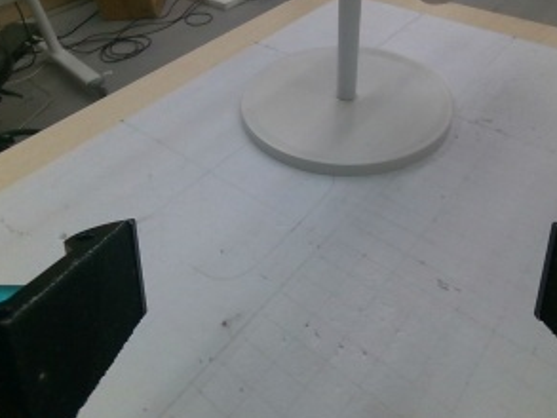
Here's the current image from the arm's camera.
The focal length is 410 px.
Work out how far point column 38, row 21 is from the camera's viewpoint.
Maybe 167.0 centimeters.

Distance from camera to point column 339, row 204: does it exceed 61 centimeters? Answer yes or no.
No.

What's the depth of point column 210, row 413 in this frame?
Its depth is about 22.9 centimeters.

